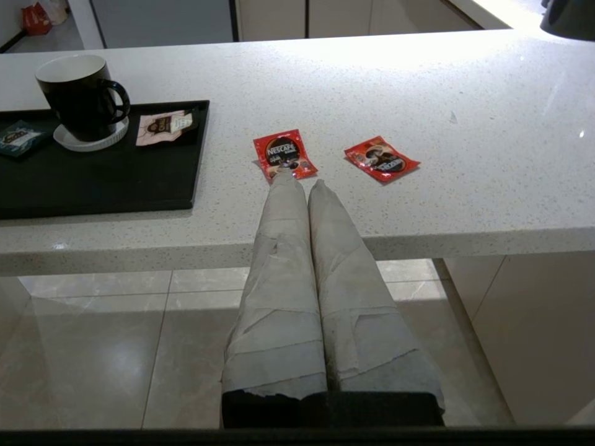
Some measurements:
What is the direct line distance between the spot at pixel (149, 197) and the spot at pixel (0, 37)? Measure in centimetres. 389.2 centimetres
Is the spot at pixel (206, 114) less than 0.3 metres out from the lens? No
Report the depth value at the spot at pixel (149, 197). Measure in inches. 18.6 inches
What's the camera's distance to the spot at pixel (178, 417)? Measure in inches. 43.9 inches
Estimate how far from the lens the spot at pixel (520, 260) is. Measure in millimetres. 1051 millimetres
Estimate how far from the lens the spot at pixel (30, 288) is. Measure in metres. 1.398 metres
